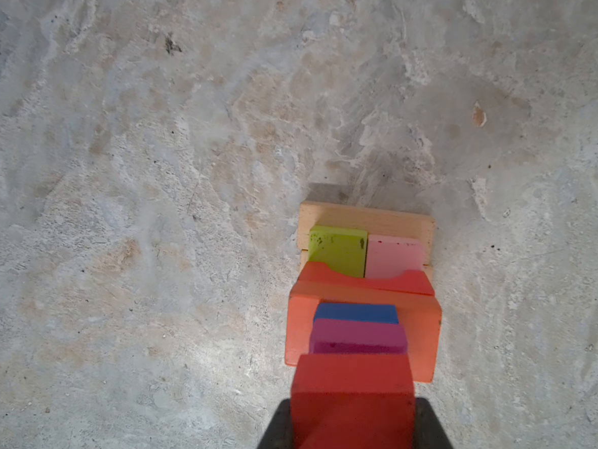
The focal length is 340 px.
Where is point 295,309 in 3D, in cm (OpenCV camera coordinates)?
(0.0, 3.1, 13.5)

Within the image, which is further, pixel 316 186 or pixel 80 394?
pixel 80 394

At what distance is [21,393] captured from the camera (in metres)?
0.263

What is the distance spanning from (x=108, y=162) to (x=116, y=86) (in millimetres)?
41

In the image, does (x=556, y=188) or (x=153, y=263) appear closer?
(x=556, y=188)

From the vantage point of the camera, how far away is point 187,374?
9.32 inches

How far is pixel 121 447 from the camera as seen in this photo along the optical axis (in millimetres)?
255

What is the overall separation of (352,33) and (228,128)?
8.6 centimetres

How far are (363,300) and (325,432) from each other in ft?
0.183

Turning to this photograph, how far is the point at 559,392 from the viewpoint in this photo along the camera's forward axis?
190mm

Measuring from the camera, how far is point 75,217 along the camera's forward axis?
23.4 cm

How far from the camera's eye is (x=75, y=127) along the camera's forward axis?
22.5 cm

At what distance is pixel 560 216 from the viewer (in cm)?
17.5

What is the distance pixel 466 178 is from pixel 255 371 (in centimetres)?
17.2

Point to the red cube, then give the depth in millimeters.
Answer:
[353,440], 81 millimeters

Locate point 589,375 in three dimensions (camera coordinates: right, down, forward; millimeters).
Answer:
(181, 88, 184)

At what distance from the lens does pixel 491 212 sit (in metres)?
0.183

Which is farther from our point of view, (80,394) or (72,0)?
(80,394)
